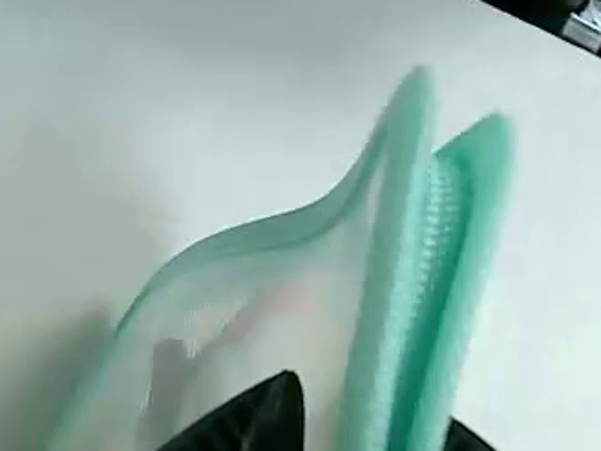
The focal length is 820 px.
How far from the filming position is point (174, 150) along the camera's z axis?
0.903ft

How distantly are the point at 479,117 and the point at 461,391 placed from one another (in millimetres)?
99

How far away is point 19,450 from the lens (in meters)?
0.245

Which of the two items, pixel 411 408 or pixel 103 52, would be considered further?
pixel 103 52

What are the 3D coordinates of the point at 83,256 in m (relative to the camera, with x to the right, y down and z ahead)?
(-0.067, 0.010, 0.261)

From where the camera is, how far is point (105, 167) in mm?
270

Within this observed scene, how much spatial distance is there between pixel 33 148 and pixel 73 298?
0.162ft

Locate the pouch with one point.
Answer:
(223,311)

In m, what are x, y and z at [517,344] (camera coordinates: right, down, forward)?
(0.075, 0.041, 0.277)

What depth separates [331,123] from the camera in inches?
11.29

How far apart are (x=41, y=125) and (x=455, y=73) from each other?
143 mm

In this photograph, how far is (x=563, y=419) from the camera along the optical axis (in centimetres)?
27.3

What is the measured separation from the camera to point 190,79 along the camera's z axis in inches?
11.13

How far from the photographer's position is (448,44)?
0.303 meters

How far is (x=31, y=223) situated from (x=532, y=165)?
17.1cm

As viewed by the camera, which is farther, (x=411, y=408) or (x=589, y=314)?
(x=589, y=314)

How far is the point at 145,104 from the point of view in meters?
0.278
